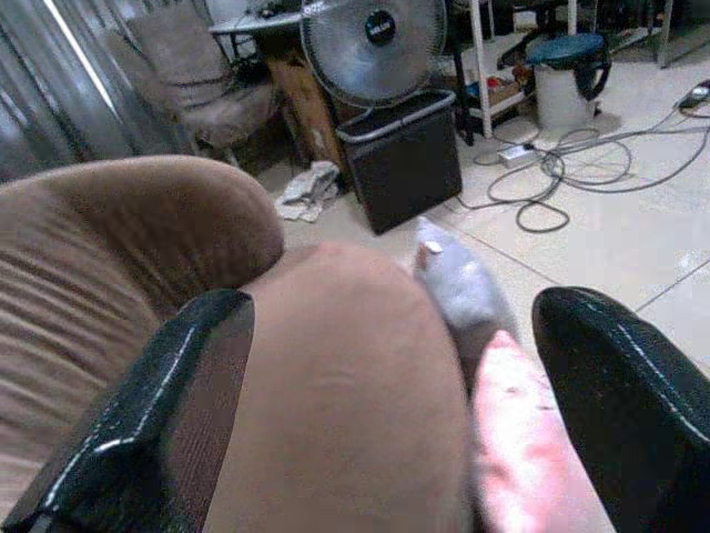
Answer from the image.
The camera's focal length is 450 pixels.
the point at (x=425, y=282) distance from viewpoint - 0.78 metres.
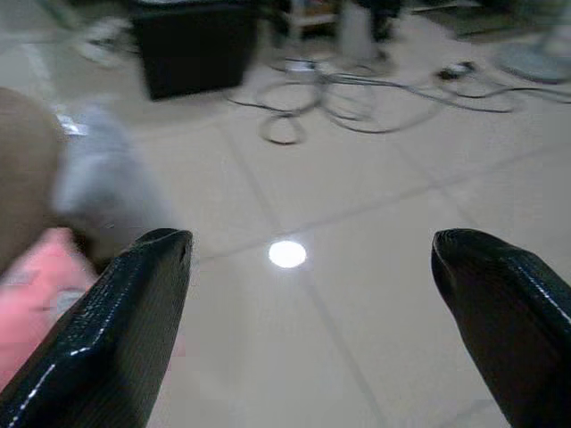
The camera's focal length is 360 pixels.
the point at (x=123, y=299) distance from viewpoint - 0.06 metres.
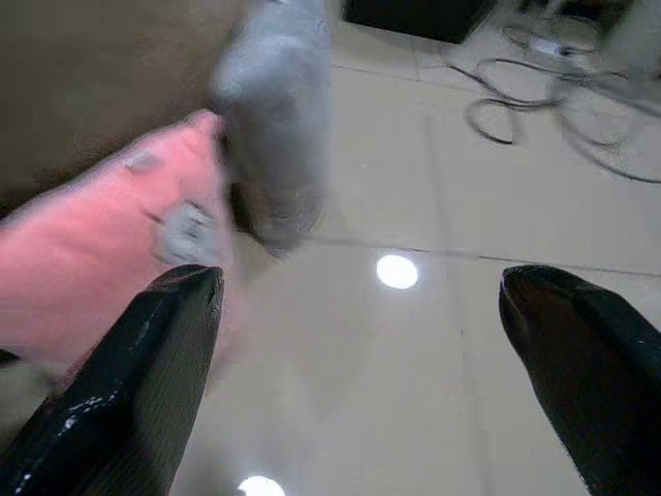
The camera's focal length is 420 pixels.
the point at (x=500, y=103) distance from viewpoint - 1.15 metres.
